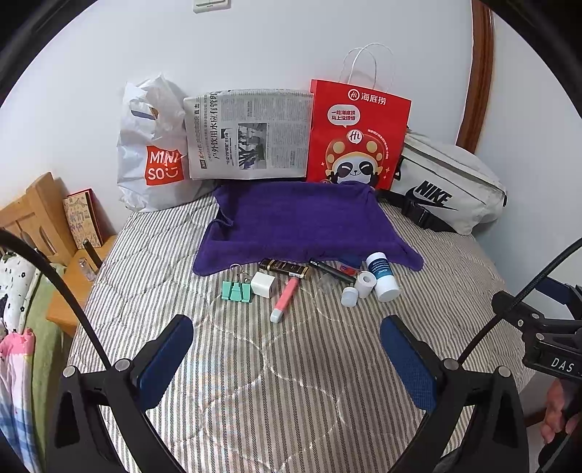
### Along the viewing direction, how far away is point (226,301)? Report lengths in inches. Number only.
11.9

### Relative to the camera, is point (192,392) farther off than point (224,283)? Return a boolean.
False

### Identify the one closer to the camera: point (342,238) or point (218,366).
point (218,366)

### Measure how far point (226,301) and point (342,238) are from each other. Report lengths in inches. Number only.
9.3

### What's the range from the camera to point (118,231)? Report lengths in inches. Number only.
25.4

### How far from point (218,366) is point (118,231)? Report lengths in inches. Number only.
28.0

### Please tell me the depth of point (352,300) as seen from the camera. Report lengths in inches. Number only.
11.7

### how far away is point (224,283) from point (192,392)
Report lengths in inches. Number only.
6.2

